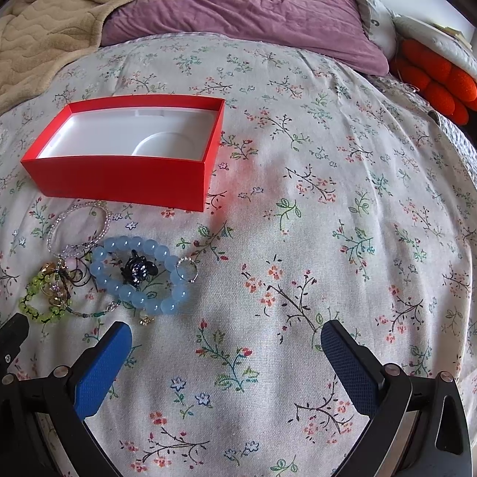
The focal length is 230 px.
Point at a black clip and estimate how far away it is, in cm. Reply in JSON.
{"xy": [137, 269], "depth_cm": 15.0}
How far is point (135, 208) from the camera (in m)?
0.18
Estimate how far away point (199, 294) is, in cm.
15.3
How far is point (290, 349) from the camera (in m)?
0.14
